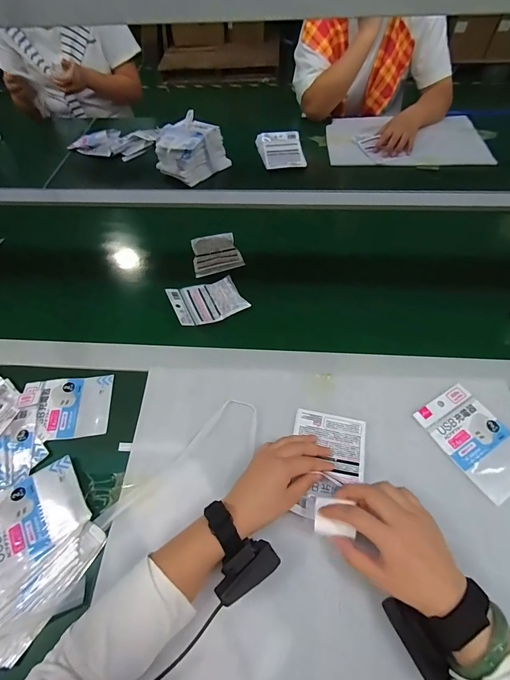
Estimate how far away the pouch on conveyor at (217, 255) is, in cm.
69.1
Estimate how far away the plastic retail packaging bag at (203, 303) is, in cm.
62.0
